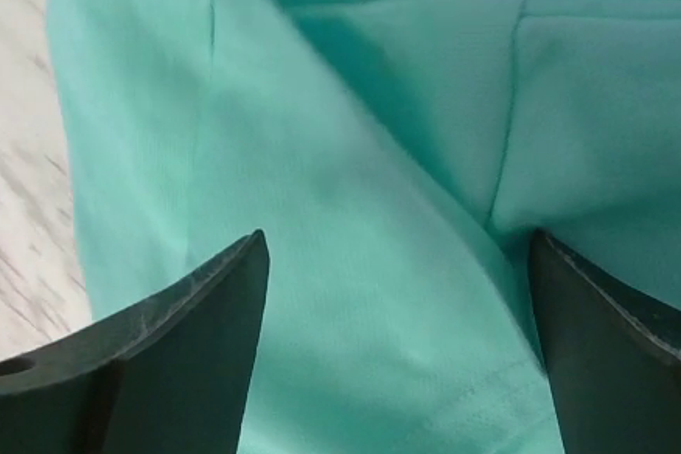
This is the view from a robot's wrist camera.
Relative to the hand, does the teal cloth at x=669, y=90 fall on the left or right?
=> right
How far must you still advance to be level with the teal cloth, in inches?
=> 0.2
